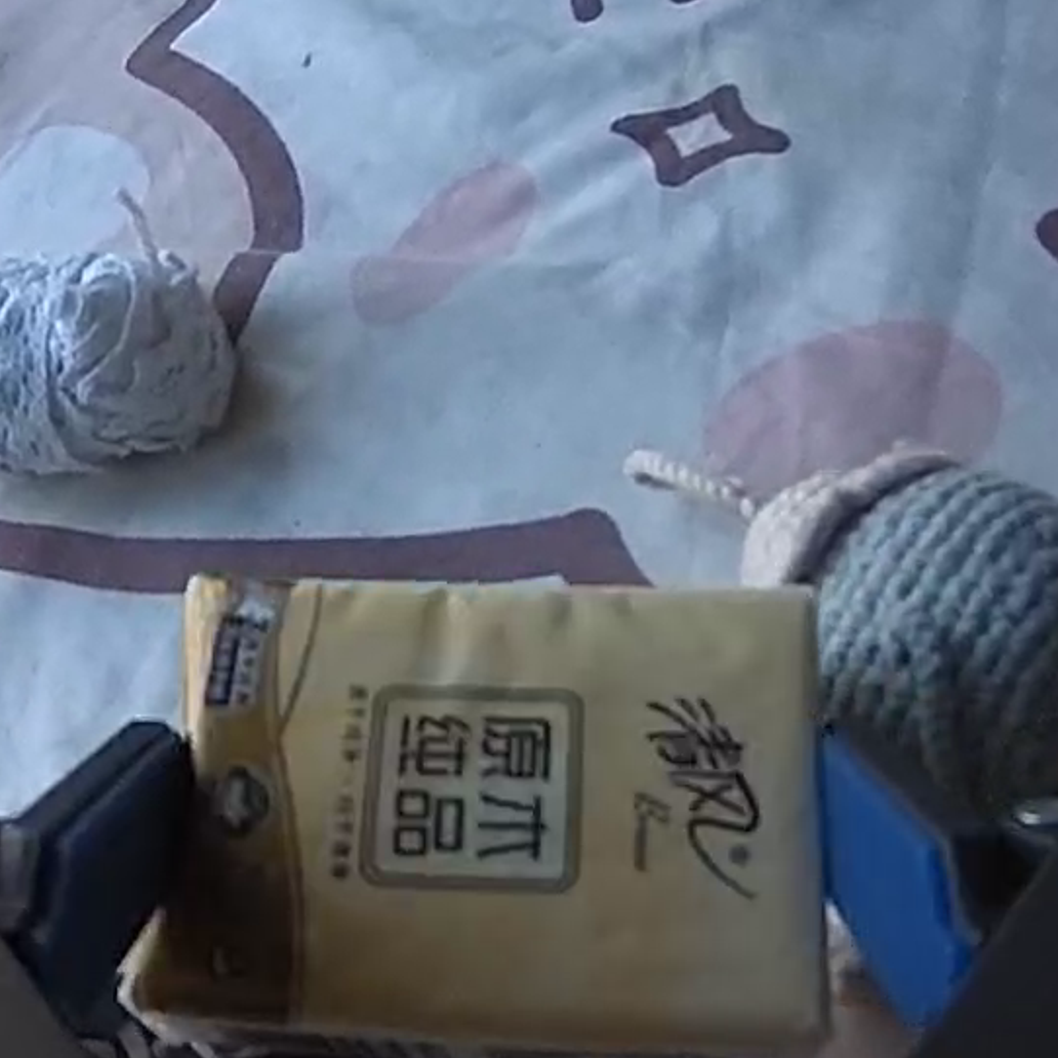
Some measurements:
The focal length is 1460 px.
If you walked around to the far side and faced the camera, would the yellow tissue pack be on your left or right relative to the yarn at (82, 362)? Format: JSON -> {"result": "left"}
Which direction, right or left, is a sideways-moving arm going if it passes over the blue-grey crocheted toy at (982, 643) before the yarn? Format: JSON -> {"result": "left"}
A robot must reject the incorrect claim about distance to the camera. Which does it reject: the yarn is nearer or the yellow tissue pack is nearer? Format: JSON -> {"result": "the yarn is nearer"}
Would pushing the yellow tissue pack away from the blue-grey crocheted toy send it rightward in this image? Format: JSON -> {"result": "no"}
If a ripple spread out evenly in all directions from the camera, which object would it pass first, the yarn or the yellow tissue pack? Format: JSON -> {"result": "the yellow tissue pack"}
